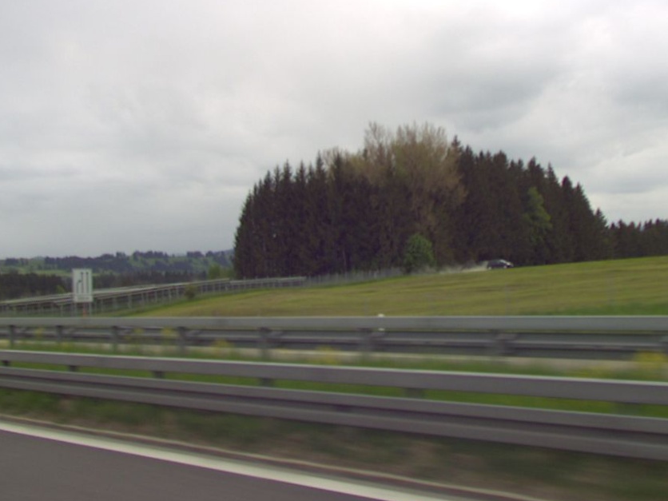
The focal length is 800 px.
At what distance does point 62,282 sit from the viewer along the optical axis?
48058 mm

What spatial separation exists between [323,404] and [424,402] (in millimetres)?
1340

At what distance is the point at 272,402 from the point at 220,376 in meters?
2.04

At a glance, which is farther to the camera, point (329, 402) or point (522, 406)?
point (329, 402)

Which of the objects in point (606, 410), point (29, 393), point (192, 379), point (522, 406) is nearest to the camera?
point (606, 410)

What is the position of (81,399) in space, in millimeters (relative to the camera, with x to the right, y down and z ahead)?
(-3470, 2000, 10767)

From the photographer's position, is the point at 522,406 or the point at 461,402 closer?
the point at 522,406

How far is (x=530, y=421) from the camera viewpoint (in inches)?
254

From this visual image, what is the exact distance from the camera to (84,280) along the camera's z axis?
48708 millimetres

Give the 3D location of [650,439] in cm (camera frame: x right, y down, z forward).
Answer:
(234, 136, 587)

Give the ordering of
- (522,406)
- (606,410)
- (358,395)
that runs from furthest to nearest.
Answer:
(358,395), (522,406), (606,410)

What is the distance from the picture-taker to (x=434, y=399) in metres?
8.34

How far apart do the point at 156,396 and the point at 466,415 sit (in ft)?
13.8

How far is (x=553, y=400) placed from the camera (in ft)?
25.3

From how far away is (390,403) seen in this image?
7.31 m

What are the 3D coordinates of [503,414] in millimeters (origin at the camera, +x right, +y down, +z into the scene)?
(1419, 1333, 6630)

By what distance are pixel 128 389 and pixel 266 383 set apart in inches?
87.6

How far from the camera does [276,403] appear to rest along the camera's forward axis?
831 centimetres

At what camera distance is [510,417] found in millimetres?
6547

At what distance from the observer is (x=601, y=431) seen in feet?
20.1

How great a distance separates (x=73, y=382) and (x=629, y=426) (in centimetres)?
760

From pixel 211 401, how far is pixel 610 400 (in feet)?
14.0
